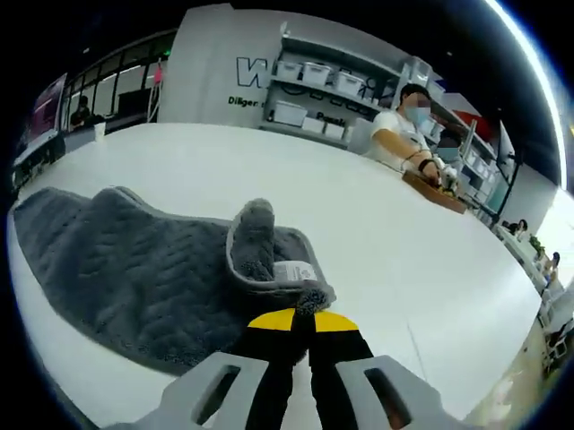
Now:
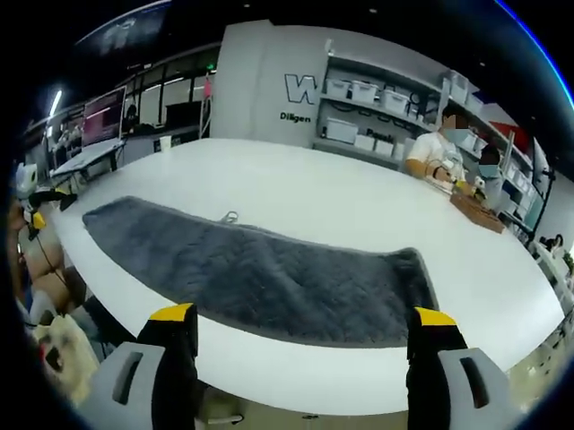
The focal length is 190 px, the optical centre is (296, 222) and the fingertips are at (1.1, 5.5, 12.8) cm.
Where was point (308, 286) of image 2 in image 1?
[133, 263]
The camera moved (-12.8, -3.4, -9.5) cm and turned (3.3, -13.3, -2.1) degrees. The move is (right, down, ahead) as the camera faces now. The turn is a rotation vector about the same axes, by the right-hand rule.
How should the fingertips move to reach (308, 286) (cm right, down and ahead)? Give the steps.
Match in image 1: (133, 263)
Lens distortion: too large to triangulate
Depth by eye ≈ 24.4 cm
Right of the camera ≈ 1.7 cm
Down from the camera ≈ 8.5 cm
From the fingertips = (right, down, depth) - fingertips = (1.7, 8.5, 24.4) - (1.1, 5.5, 12.8) = (0.6, 3.0, 11.6) cm
Between the fingers? no
